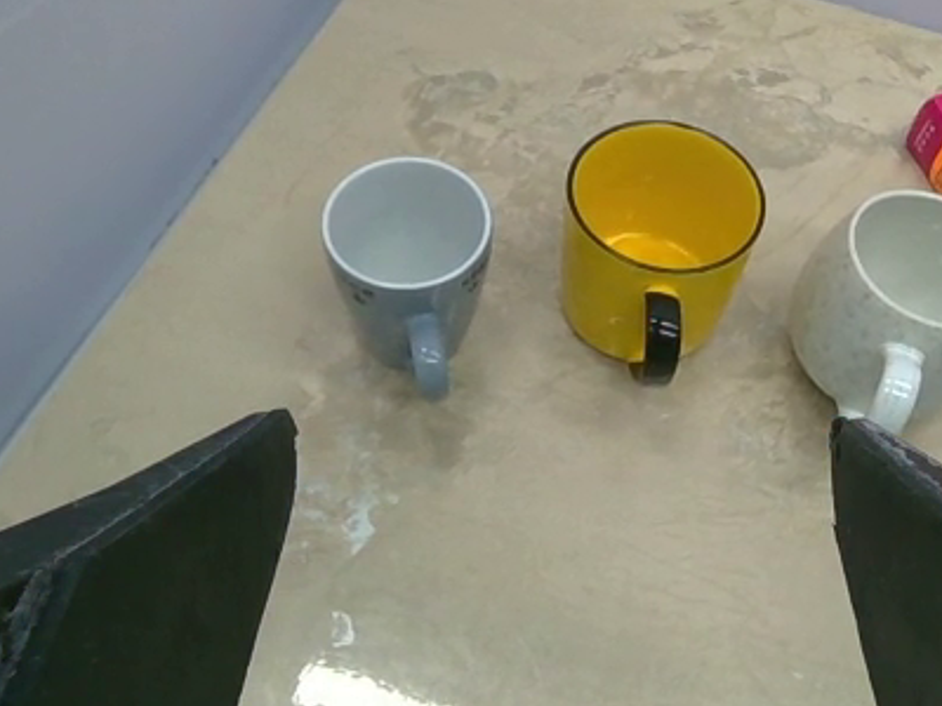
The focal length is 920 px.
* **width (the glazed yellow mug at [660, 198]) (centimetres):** 8.6
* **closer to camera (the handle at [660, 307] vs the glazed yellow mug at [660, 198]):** handle
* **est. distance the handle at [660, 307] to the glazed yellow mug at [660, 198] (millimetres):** 101
